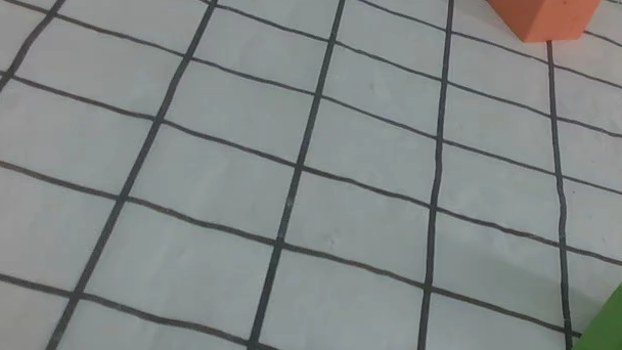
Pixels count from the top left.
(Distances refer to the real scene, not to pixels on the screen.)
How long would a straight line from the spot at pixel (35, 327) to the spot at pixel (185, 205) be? 6.5cm
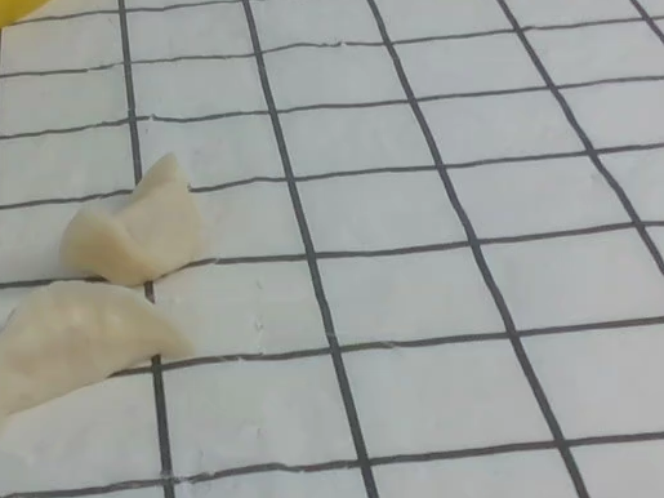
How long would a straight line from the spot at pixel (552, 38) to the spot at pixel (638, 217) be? 10.6cm
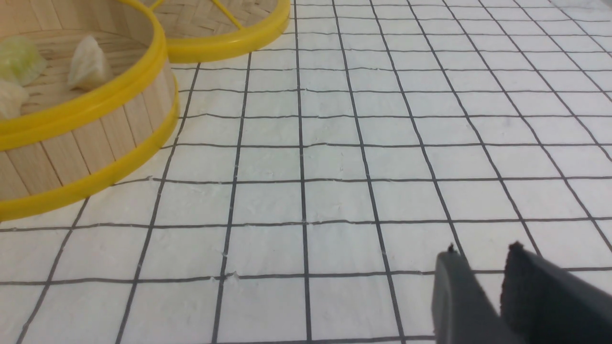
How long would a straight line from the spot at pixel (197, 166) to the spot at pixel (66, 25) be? 21.9cm
